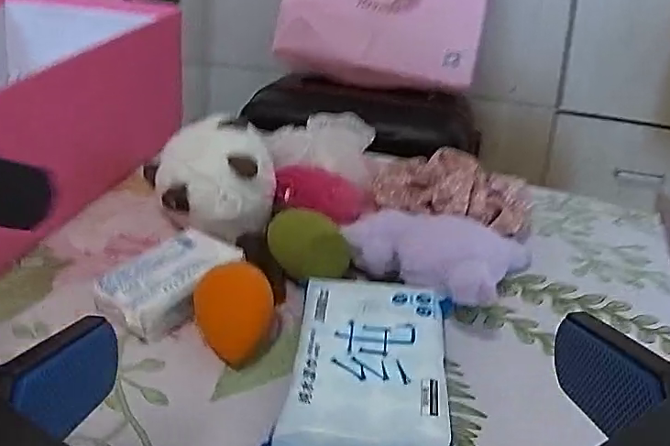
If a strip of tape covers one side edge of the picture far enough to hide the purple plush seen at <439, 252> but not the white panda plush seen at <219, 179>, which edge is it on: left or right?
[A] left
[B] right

[B] right

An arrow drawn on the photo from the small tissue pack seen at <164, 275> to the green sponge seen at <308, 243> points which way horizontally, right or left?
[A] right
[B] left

[A] right

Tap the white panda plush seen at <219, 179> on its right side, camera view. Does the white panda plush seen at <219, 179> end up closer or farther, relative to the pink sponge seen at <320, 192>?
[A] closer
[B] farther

[B] farther

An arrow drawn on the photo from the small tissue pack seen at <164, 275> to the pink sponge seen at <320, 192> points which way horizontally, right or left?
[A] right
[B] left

[A] right

